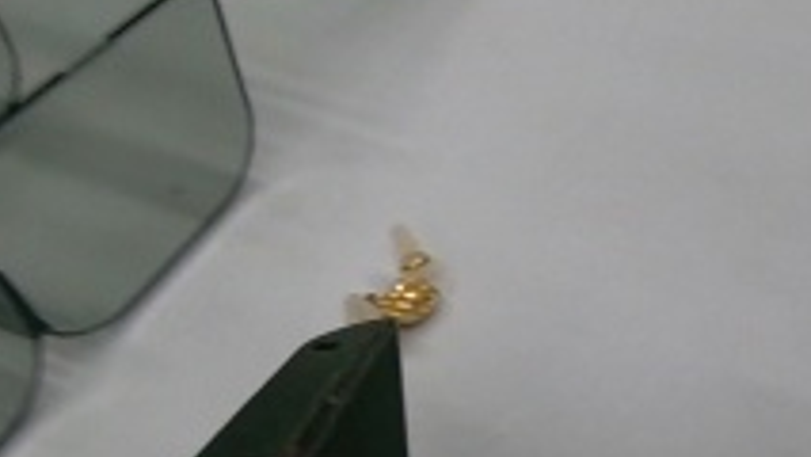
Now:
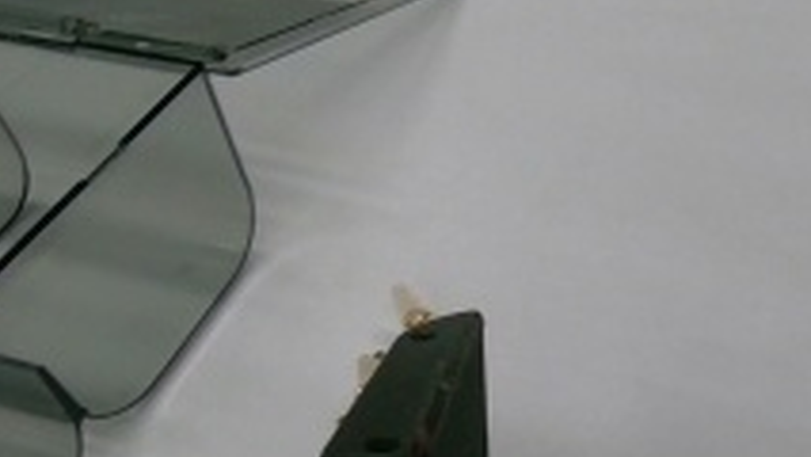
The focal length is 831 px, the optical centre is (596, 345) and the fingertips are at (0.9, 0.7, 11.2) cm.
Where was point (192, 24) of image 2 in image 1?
out of view
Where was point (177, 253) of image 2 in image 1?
[165, 172]
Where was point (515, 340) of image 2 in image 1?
[519, 298]
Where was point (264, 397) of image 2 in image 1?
[244, 332]
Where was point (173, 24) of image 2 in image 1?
out of view
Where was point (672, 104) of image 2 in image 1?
[707, 68]
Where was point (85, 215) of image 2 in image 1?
[61, 113]
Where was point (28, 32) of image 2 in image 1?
out of view
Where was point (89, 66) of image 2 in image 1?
out of view
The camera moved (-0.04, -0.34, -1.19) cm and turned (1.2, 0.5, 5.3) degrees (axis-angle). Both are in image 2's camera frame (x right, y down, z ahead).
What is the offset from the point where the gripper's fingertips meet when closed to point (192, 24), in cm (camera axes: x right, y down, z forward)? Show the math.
In image 1: out of view, so can't triangulate
Estimated depth: about 17.7 cm
Right of the camera = (x - centre x) * depth / focal length = (192 - 596) * 17.7 / 831 = -8.6 cm
Down from the camera = (y - centre y) * depth / focal length = (24 - 345) * 17.7 / 831 = -6.8 cm
Offset = (right, down, depth) - fingertips = (-8.6, -6.8, 17.7) - (0.9, 0.7, 11.2) = (-9.5, -7.5, 6.5) cm
Is that point where the fingertips would close? no
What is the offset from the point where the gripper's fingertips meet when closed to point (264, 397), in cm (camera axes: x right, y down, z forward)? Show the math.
In image 1: (244, 332)
Lens distortion: small
With the camera's turn undone = (244, 332) rotated by (-1.2, -0.5, -5.3) degrees = (236, 382)
Parallax in x = 236 - 264 = -28 px
Pixels from centre = 236 - 596 = -360 px
Depth = (focal length * move right - pixels from centre * move ahead) / parallax = (831 * (-0.04) - (-360) * (-1.19)) / (-28) = (-33.24 - 428.4) / (-28) = -461.64 / (-28) = 16.5 cm
Right of the camera = (x - centre x) * depth / focal length = (264 - 596) * 16.5 / 831 = -6.6 cm
Down from the camera = (y - centre y) * depth / focal length = (397 - 345) * 16.5 / 831 = 1.0 cm
Offset = (right, down, depth) - fingertips = (-6.6, 1.0, 16.5) - (0.9, 0.7, 11.2) = (-7.5, 0.3, 5.3) cm
Is that point where the fingertips would close? no
